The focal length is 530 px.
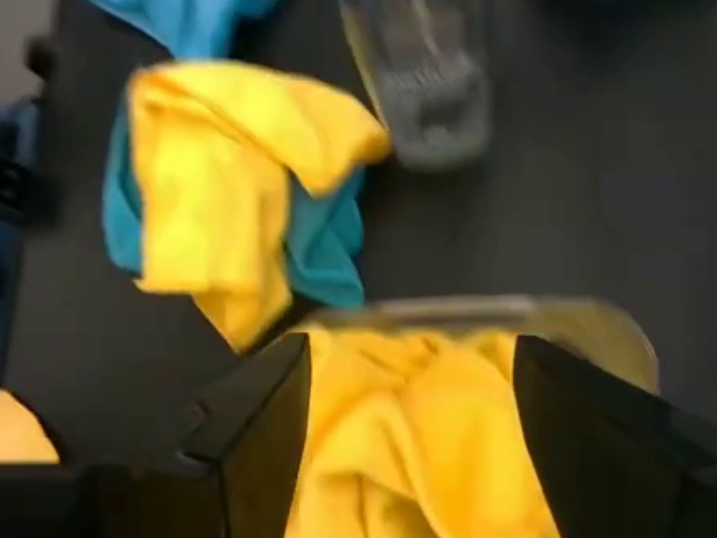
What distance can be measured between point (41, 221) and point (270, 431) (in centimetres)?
47.0

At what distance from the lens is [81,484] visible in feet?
0.12

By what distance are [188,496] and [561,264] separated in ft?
1.09

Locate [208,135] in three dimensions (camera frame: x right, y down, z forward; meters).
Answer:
(-0.103, -0.091, 0.367)

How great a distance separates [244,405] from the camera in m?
0.07

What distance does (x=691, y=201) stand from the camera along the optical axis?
335 millimetres

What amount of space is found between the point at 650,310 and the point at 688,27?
20.4cm

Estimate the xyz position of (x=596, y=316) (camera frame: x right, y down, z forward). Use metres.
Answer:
(0.149, 0.030, 0.332)

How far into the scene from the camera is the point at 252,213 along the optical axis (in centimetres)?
34.0

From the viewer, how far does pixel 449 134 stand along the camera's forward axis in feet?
1.10

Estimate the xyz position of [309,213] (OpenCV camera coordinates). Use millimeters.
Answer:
(-33, -38, 365)

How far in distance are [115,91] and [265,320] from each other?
267mm

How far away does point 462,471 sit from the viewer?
0.23 metres

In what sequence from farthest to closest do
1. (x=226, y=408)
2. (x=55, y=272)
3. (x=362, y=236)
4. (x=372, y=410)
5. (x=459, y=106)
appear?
(x=55, y=272) > (x=362, y=236) > (x=459, y=106) > (x=372, y=410) > (x=226, y=408)

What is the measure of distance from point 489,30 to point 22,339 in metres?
0.44

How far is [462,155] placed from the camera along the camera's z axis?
0.36 m

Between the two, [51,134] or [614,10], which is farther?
[51,134]

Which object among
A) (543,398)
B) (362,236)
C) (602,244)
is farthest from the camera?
(362,236)

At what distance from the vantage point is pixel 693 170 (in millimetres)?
340

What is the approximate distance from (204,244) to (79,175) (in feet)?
0.62

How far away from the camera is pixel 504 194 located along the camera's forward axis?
0.37 m

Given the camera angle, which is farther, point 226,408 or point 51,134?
point 51,134

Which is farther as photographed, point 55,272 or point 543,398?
point 55,272
